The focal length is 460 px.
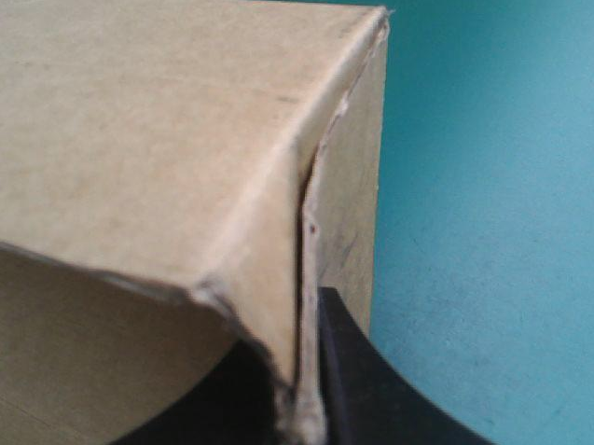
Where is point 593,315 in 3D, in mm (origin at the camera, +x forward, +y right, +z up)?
(287, 181, -57)

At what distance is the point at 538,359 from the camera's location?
0.282 metres

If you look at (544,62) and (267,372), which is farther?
(544,62)

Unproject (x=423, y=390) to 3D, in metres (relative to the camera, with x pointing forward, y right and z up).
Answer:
(0.285, 0.076, -0.101)

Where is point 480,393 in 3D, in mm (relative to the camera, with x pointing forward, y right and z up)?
(279, 108, -100)

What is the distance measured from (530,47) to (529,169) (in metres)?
0.133

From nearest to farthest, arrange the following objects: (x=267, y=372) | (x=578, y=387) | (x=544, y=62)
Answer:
(x=267, y=372) → (x=578, y=387) → (x=544, y=62)

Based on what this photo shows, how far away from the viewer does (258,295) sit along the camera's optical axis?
79mm

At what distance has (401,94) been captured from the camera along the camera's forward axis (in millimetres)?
400

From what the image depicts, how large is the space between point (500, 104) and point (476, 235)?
0.413 ft

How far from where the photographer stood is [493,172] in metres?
0.348

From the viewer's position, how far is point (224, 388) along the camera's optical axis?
7.5cm

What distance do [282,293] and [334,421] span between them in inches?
1.02

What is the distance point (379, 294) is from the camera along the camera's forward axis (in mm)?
318

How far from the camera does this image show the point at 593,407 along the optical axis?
0.870ft

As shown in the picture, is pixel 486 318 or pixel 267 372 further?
pixel 486 318

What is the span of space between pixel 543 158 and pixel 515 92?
69 mm

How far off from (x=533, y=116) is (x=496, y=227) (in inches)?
4.25

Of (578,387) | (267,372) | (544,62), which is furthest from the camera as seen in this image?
(544,62)

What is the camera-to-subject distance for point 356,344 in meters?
0.091

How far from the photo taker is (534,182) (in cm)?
33.7

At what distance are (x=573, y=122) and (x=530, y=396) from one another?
0.694 feet
